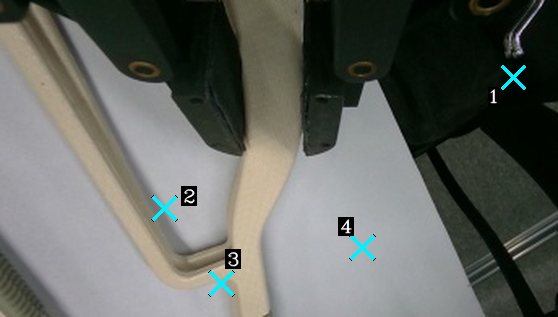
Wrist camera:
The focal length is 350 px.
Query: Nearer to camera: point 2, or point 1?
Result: Point 2 is nearer.
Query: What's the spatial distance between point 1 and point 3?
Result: It's about 24.1 cm.
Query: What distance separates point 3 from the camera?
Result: 14.3 cm from the camera.
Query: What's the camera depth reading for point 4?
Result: Around 14.7 cm.
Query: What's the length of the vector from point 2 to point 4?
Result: Approximately 8.0 cm.
